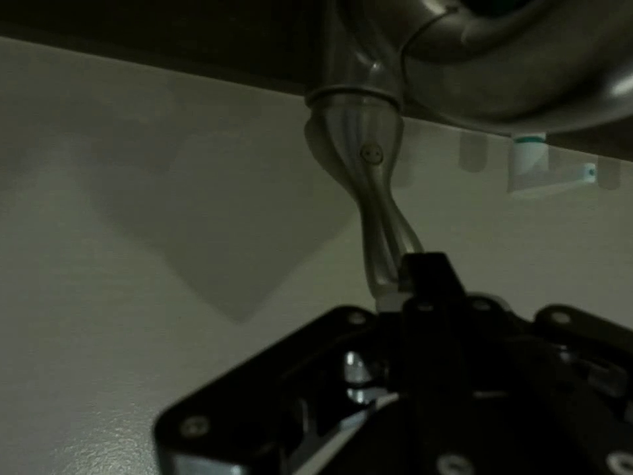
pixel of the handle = (364,151)
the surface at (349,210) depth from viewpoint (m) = 0.35
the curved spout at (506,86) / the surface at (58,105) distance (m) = 0.28
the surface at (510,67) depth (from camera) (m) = 0.10
